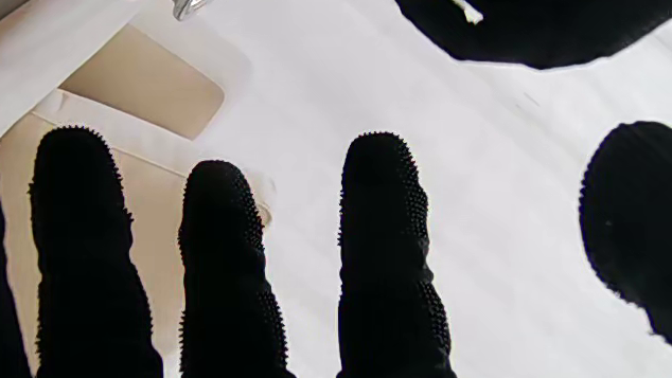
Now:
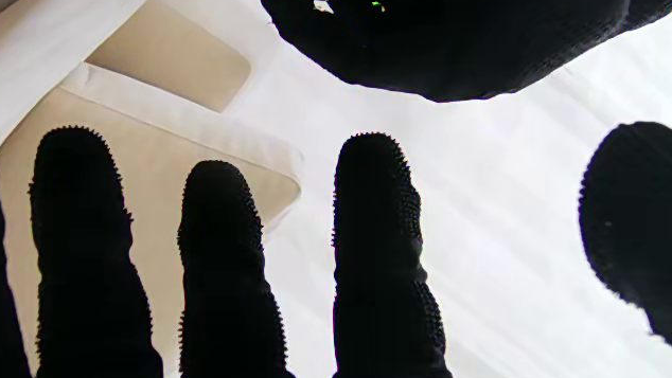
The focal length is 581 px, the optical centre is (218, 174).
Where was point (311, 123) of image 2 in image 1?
[282, 150]
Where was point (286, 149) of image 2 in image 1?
[256, 177]
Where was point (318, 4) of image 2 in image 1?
moved
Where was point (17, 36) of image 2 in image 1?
out of view
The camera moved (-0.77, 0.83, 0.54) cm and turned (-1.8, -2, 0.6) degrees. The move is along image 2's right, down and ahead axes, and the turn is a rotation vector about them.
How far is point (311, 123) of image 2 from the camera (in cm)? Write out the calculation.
In image 1: (282, 150)
Lens distortion: small
With the camera's turn undone = (282, 150) rotated by (1.8, 2, -0.6) degrees = (302, 131)
Parallax in x = 302 − 311 = -9 px, too small to triangulate
Depth ≈ 52.7 cm
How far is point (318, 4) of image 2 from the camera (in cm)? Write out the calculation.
In image 1: it moved, so can't triangulate
Depth ≈ 24.1 cm
